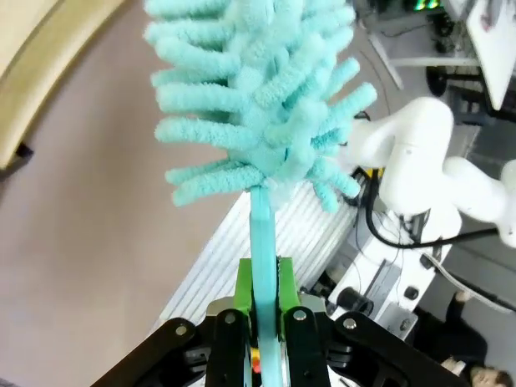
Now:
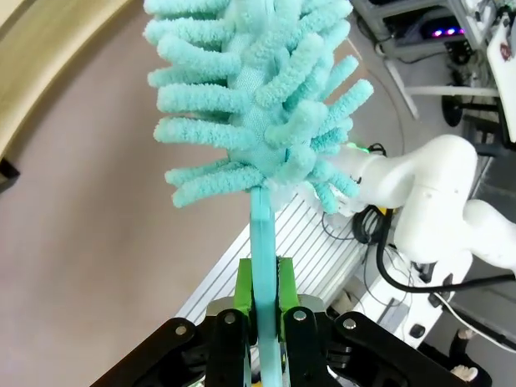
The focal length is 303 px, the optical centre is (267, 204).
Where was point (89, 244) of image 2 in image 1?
[100, 214]
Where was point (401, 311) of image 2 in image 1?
[393, 272]
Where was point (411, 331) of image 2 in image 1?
[405, 293]
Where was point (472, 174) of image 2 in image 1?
[449, 131]
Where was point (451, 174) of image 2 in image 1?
[428, 132]
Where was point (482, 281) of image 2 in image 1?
[467, 235]
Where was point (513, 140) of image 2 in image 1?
[497, 107]
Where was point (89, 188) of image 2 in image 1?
[98, 161]
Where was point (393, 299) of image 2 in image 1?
[385, 260]
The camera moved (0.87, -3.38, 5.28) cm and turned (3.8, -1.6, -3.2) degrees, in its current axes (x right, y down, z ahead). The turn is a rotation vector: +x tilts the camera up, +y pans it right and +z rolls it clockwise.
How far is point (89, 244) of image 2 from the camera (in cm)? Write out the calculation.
Match in image 1: (100, 214)
Lens distortion: too large to triangulate
Estimated depth ≈ 46.2 cm
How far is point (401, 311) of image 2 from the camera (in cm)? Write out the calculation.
Match in image 1: (393, 272)
Lens distortion: too large to triangulate
Estimated depth ≈ 95.9 cm
